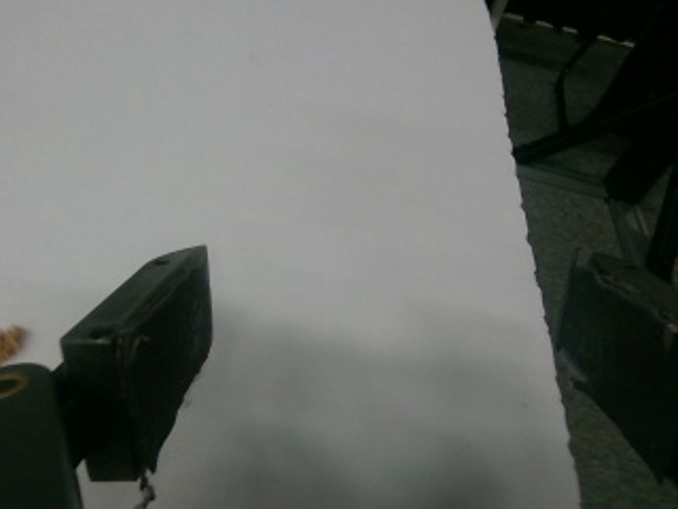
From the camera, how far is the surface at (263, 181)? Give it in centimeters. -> approximately 17.2 centimeters
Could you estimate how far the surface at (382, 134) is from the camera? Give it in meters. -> approximately 0.204 meters
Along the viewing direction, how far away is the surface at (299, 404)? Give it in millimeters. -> approximately 120 millimeters
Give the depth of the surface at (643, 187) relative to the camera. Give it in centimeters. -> approximately 134.8 centimeters
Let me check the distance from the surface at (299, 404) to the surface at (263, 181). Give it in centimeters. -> approximately 8.6 centimeters
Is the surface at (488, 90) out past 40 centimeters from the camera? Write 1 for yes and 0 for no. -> 0
